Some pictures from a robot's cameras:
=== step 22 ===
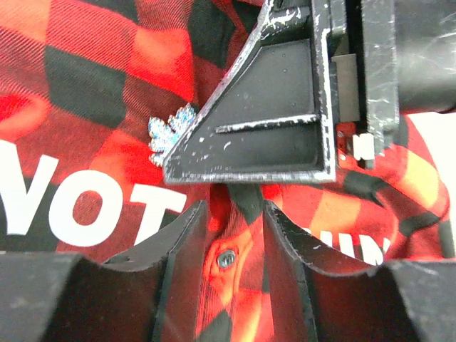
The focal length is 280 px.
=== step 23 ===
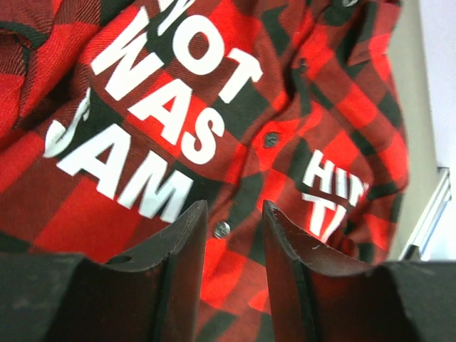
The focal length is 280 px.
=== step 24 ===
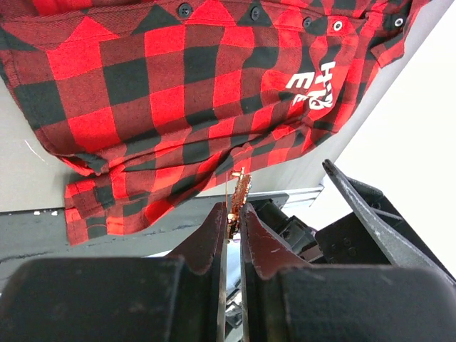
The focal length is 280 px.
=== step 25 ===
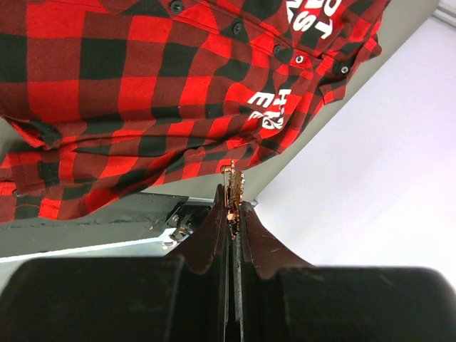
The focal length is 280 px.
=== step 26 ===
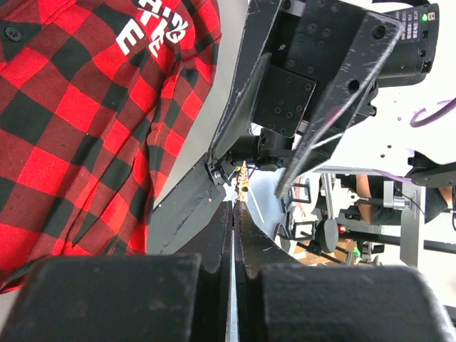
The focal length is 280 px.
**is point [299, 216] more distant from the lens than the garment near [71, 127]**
yep

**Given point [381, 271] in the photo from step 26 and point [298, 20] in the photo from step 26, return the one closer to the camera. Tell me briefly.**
Point [381, 271] in the photo from step 26 is the nearer one.

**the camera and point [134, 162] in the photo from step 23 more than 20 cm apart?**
nope

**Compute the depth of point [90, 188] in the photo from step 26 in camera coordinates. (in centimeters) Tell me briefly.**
Looks like 33 cm.

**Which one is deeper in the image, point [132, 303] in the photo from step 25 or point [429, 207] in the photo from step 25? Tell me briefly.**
Looks like point [429, 207] in the photo from step 25.

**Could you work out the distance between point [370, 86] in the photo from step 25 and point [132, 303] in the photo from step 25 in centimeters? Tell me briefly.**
Close to 88 cm.

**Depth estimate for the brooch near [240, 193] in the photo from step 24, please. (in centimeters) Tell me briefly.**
About 14 cm from the camera.

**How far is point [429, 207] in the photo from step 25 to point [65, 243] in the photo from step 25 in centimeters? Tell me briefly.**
Roughly 78 cm.

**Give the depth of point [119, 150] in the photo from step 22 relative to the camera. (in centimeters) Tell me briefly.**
That's 16 cm.

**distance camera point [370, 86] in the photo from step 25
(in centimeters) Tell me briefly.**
78 cm, roughly.

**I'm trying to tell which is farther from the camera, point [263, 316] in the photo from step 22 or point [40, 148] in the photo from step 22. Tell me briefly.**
Farther: point [263, 316] in the photo from step 22

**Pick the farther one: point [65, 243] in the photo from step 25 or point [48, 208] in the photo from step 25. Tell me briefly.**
Probably point [65, 243] in the photo from step 25.

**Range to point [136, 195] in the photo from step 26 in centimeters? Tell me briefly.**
Roughly 39 cm from the viewpoint.

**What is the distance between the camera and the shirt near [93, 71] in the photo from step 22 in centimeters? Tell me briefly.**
The depth is 14 cm.

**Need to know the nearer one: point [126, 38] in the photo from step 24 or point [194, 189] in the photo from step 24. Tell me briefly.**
Going with point [126, 38] in the photo from step 24.

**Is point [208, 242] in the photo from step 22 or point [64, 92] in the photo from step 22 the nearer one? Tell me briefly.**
Point [64, 92] in the photo from step 22 is closest.

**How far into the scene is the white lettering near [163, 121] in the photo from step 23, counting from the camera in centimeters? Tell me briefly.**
About 17 cm from the camera.

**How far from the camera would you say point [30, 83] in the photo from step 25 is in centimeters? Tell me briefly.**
Roughly 22 cm.

